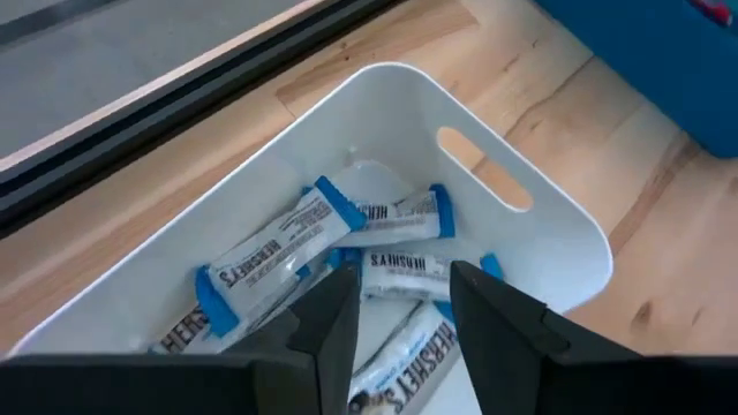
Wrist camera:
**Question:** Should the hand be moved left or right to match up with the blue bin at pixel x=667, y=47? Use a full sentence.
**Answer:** From the hand's current position, the blue bin at pixel x=667, y=47 is to the right.

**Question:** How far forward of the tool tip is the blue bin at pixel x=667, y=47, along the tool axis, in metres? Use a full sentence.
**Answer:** The along-axis distance from the fingertips to the blue bin at pixel x=667, y=47 works out to 0.193 m.

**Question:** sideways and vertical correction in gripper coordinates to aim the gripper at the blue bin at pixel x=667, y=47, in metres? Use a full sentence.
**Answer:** To line the gripper up with the blue bin at pixel x=667, y=47 in its own frame, it should move 0.200 m to the right and 0.075 m up.

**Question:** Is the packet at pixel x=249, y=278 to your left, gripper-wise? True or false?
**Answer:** True

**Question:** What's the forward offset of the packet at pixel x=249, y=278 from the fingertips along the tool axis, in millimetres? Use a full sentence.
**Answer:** Counting only the direction the gripper points, the packet at pixel x=249, y=278 is ahead of the jaw tips by 57 mm.

